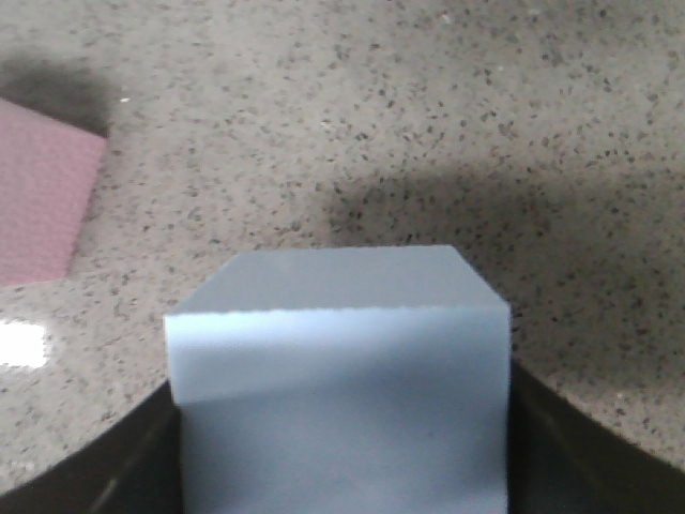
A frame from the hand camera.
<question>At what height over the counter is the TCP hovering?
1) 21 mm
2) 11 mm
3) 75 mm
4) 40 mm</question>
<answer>3) 75 mm</answer>
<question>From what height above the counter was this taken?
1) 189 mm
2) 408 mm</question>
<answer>1) 189 mm</answer>
